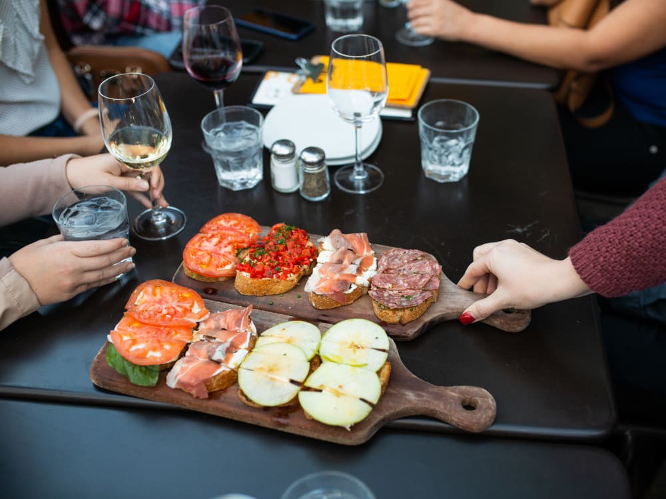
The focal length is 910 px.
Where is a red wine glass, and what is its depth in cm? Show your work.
Position in the image: (212, 48)
Edge pixels: (204, 6), (222, 105)
Span in pixels = √((222 − 204)² + (105 − 6)²) = 101 px
Real span ≈ 13.3 cm
Depth = focal length × real span / span in pixels = 910 × 13.3 / 101 = 119.8 cm
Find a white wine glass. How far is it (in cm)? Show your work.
Position in the image: (139, 142)
Edge pixels: (122, 74), (163, 239)
Span in pixels = √((163 − 122)² + (239 − 74)²) = 170 px
Real span ≈ 19.9 cm
Depth = focal length × real span / span in pixels = 910 × 19.9 / 170 = 106.5 cm
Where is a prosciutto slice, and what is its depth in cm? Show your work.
Position in the image: (213, 350)
Edge pixels: (179, 388), (251, 305)
Span in pixels = √((251 − 179)² + (388 − 305)²) = 110 px
Real span ≈ 11.4 cm
Depth = focal length × real span / span in pixels = 910 × 11.4 / 110 = 94.3 cm
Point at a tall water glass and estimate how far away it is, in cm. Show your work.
Position in the image: (357, 100)
Edge pixels: (357, 34), (358, 193)
Span in pixels = √((358 − 357)² + (193 − 34)²) = 159 px
Real span ≈ 19.2 cm
Depth = focal length × real span / span in pixels = 910 × 19.2 / 159 = 109.9 cm
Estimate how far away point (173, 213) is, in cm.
114.9
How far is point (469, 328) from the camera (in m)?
0.996
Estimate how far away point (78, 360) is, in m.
0.976
